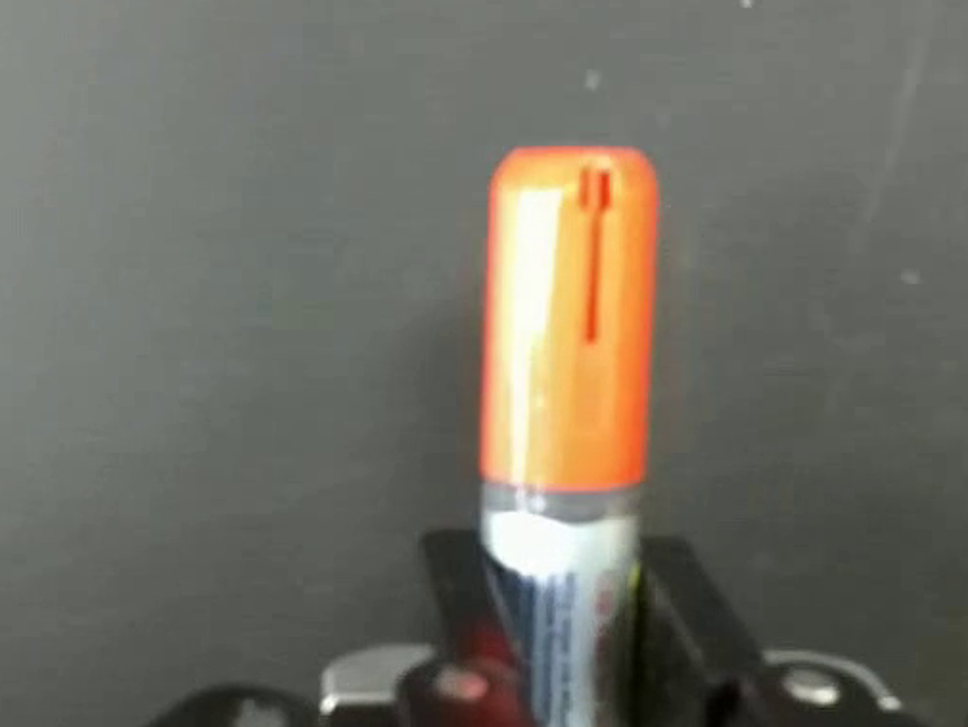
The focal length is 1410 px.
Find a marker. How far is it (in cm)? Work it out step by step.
Position in the image: (572, 192)
Endpoints: (484, 496), (639, 502)
Apparent span = sqrt((639 - 484)**2 + (502 - 496)**2) = 155 px
Real span ~ 1.7 cm
Distance from the camera = focal length * real span / apparent span = 1410 * 1.7 / 155 = 15.5 cm
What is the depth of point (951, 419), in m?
0.221
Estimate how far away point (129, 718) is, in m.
0.238
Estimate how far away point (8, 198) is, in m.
0.213
